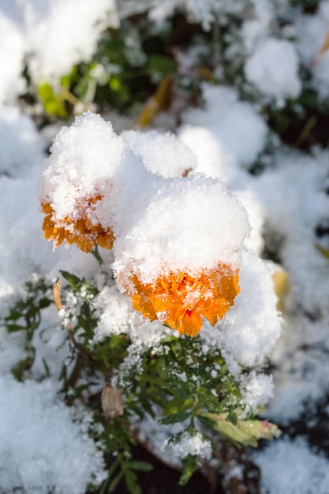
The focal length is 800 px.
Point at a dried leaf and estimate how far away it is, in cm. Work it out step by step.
Position in the image: (111, 402)
Endpoints: (109, 384), (114, 417)
Apparent size = sqrt((114 - 109)^2 + (417 - 384)^2) = 33 px
Physical size: about 1.7 cm
Distance = focal length * physical size / apparent size = 800 * 1.7 / 33 = 41.2 cm
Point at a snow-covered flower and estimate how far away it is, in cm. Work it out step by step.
Position in the image: (187, 297)
Endpoints: (132, 305), (238, 290)
Apparent size = sqrt((238 - 132)^2 + (305 - 290)^2) = 107 px
Physical size: about 4.3 cm
Distance = focal length * physical size / apparent size = 800 * 4.3 / 107 = 32.1 cm
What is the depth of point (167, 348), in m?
0.38
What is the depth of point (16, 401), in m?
0.43
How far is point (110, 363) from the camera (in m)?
0.41
